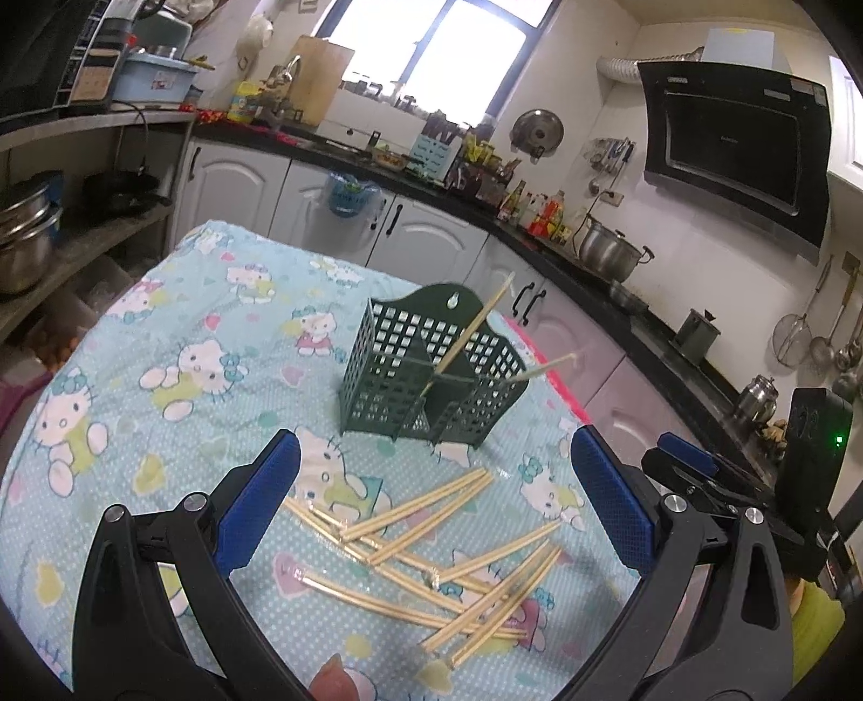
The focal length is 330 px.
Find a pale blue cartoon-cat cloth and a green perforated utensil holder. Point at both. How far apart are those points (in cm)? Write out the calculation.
Pale blue cartoon-cat cloth: at (229, 346), depth ≈ 33.5 cm
Green perforated utensil holder: at (405, 334), depth ≈ 35.6 cm
Gap across the image ≈ 20.7 cm
Depth gap = 35.6 - 33.5 = 2.1 cm
Total distance = sqrt(gap across the image^2 + depth gap^2) = sqrt(20.7^2 + 2.1^2) = 20.8 cm
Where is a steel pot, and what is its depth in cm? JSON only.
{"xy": [607, 252], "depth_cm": 100.0}
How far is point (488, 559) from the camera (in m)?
0.256
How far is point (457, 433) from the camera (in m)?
0.370
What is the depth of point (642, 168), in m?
1.219
